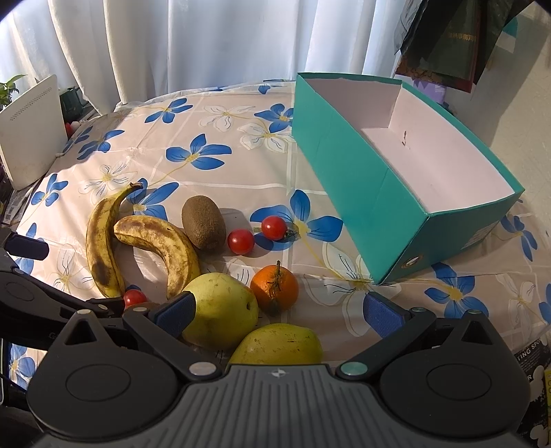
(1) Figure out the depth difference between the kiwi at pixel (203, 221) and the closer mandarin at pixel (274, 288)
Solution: The kiwi at pixel (203, 221) is 1.6 inches farther back.
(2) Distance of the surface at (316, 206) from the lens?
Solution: Its depth is about 12.3 inches.
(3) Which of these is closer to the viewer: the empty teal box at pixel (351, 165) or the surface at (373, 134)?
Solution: Should be the empty teal box at pixel (351, 165).
